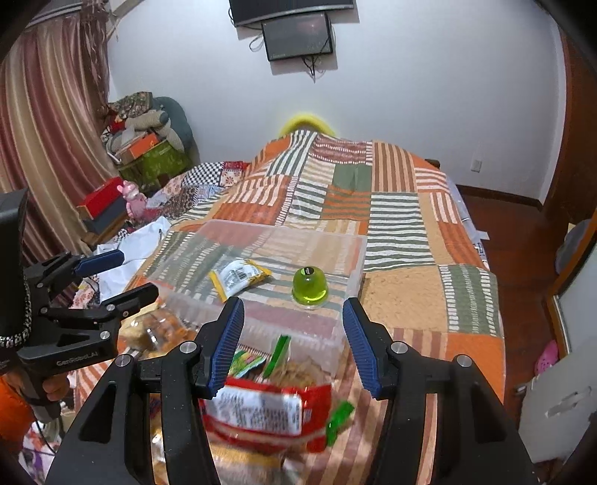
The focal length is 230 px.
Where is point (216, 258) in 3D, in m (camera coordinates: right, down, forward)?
(-0.135, 0.019, 0.395)

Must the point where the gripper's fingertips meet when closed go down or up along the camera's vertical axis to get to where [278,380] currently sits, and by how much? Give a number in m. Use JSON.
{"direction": "down", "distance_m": 0.086}

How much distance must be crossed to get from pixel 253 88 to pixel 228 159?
604mm

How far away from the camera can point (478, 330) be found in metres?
0.20

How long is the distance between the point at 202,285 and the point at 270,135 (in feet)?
4.61

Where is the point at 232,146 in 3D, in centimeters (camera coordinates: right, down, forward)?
(-45.0, -76.3, 158.9)

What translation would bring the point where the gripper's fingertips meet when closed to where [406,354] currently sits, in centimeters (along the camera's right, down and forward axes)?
(3.9, 0.1, -6.2)

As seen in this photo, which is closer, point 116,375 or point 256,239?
point 116,375

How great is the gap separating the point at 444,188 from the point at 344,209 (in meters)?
0.28

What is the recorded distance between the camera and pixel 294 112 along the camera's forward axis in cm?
132.6

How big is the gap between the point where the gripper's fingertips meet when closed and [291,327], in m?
0.16

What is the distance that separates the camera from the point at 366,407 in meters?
0.18

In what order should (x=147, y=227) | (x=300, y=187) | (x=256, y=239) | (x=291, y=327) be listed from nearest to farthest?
(x=291, y=327)
(x=256, y=239)
(x=300, y=187)
(x=147, y=227)

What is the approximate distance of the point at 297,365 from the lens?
0.613 ft

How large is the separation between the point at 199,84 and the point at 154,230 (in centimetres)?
122.7

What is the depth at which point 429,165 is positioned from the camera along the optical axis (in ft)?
1.83

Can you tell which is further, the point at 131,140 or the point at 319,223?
the point at 131,140

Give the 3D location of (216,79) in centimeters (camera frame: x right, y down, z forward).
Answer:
(-52.3, -116.1, 121.6)

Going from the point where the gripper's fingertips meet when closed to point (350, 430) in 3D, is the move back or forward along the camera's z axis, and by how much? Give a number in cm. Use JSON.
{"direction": "forward", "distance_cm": 3.6}

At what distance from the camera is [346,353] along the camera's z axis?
0.24 metres

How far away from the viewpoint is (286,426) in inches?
5.34

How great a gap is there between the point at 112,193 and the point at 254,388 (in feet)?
3.98

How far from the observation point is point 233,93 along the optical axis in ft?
4.21

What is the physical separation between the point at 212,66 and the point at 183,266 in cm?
152.9

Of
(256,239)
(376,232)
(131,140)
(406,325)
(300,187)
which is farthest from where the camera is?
(131,140)

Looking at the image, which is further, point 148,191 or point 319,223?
point 148,191

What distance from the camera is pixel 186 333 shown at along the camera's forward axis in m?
0.26
